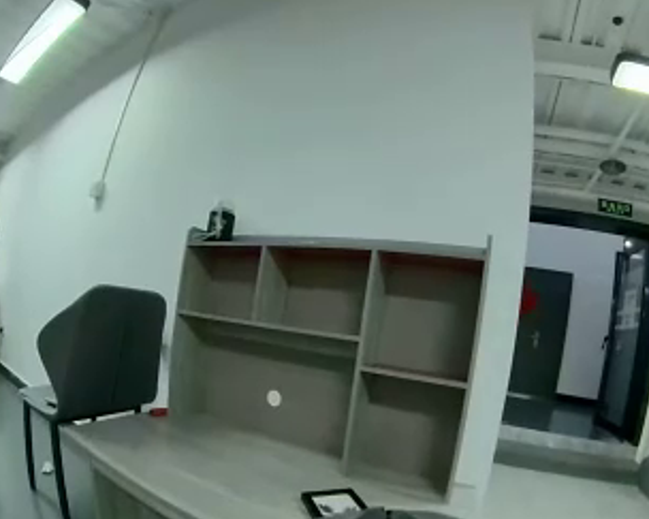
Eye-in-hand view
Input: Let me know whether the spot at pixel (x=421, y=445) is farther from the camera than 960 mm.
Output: no
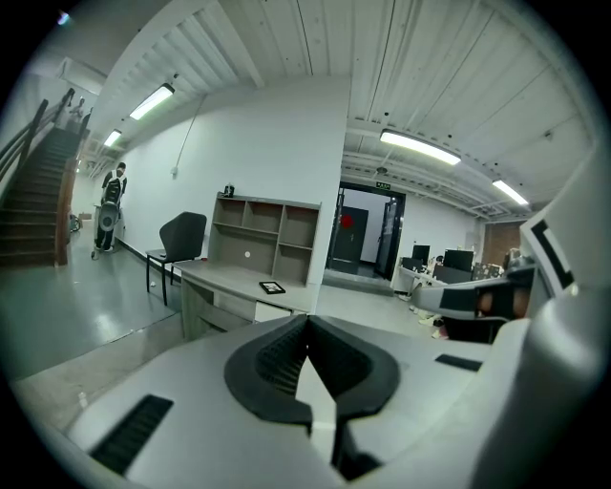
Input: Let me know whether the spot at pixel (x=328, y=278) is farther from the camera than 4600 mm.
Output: no
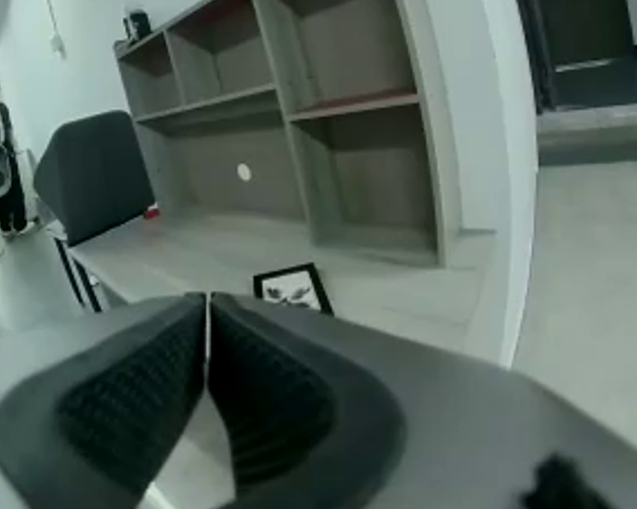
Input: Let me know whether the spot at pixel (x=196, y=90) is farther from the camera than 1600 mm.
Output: no
